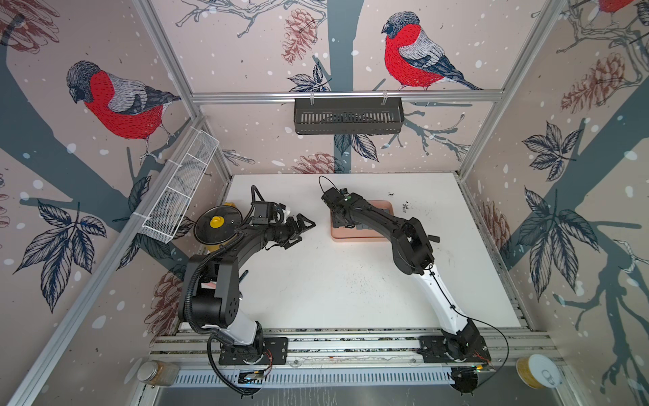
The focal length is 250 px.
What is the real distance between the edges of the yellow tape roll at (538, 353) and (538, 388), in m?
0.084
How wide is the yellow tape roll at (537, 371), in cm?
10.1
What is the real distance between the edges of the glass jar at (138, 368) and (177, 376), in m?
0.115
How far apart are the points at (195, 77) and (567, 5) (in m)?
1.198
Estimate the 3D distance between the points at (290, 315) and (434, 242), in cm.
61.2
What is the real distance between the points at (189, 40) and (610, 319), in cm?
140.7
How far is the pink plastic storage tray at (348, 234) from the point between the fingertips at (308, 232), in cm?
18.4
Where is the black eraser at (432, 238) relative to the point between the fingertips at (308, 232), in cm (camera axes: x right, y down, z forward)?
49.9, 3.9, 9.7
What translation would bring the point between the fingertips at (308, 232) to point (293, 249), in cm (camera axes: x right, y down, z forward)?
-5.2, 6.1, -1.3
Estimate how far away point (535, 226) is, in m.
0.790
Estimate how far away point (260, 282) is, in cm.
89.4
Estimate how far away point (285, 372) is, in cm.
71.8
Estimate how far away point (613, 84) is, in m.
0.550
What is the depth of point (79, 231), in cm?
55.5
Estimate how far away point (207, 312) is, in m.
0.454
